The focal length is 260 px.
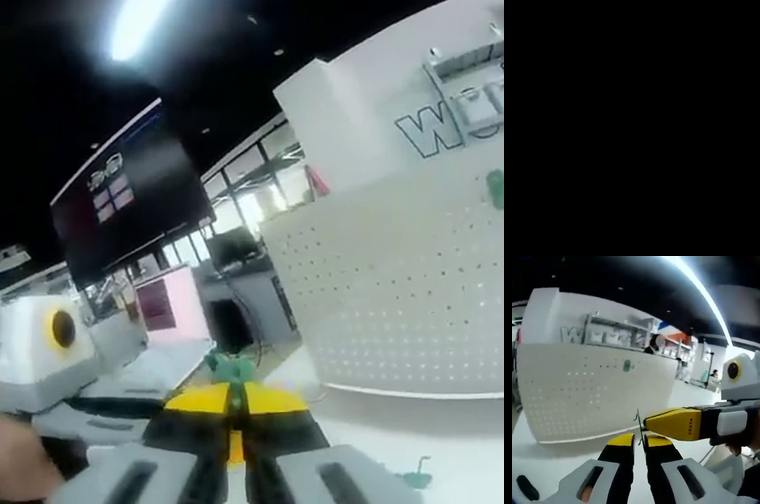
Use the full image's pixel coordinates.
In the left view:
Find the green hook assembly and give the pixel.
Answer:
(233, 365)

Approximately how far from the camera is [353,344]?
417 millimetres

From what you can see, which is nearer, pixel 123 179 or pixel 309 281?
pixel 309 281

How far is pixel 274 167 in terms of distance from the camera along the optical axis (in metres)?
4.068

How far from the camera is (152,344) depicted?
33.51 inches

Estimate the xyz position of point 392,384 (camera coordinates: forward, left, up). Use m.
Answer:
(0.375, -0.255, -0.230)

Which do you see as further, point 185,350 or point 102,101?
point 102,101

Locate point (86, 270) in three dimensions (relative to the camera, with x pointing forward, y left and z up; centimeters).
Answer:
(73.7, 54.0, -6.0)

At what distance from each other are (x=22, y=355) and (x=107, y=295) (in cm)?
495.7

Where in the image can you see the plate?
(464, 292)

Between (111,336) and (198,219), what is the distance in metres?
3.517

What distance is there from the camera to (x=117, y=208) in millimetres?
646

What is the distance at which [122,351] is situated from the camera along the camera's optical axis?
3.204m

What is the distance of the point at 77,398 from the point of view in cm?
11.6

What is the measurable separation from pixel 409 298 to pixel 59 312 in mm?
389

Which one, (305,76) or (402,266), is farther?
(305,76)

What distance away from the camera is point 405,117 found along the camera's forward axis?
2.045 m

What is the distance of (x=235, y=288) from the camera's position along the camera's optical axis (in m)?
2.695

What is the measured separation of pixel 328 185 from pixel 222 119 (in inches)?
66.62
